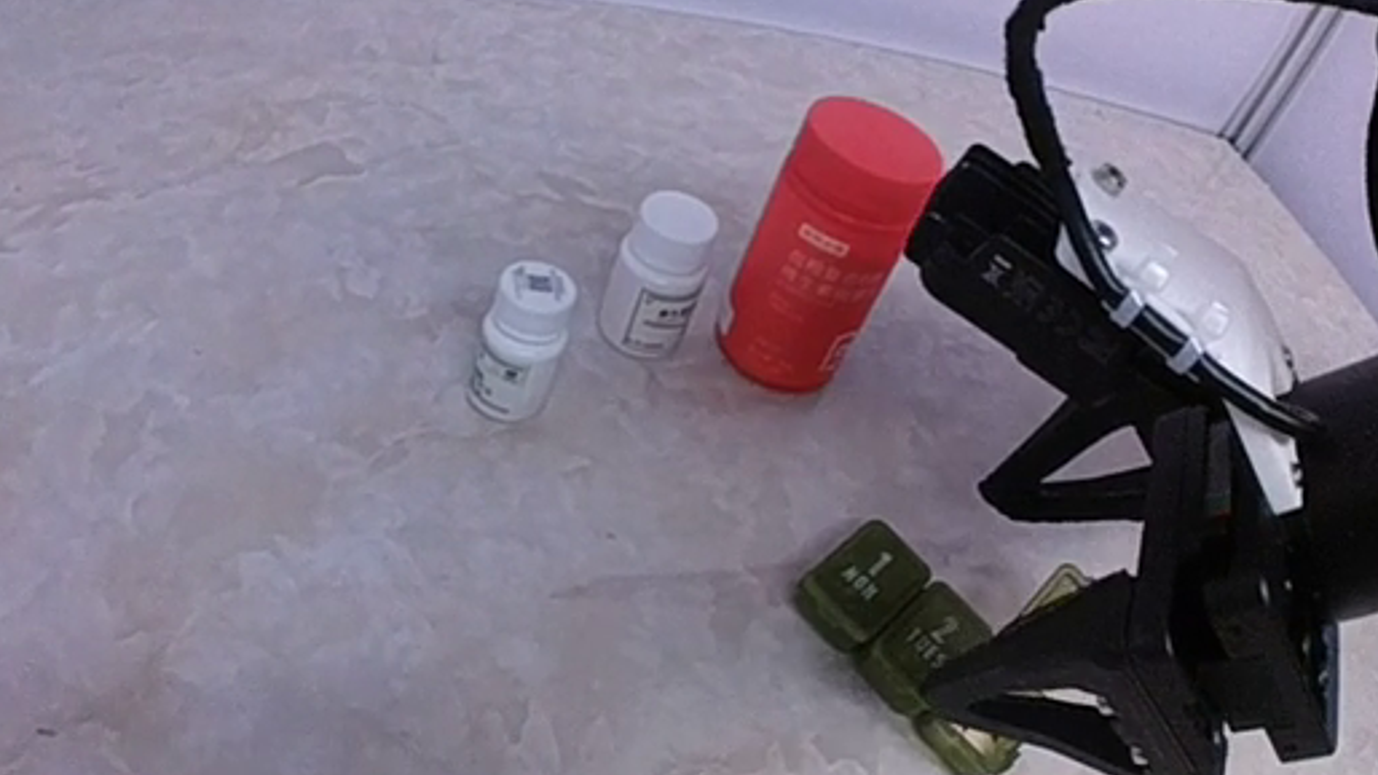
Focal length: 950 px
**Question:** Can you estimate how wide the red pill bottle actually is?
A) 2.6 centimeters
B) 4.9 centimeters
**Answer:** B

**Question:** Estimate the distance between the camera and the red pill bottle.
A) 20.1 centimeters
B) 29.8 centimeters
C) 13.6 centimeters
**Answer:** B

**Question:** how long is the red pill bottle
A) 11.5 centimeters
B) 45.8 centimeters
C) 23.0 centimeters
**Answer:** A

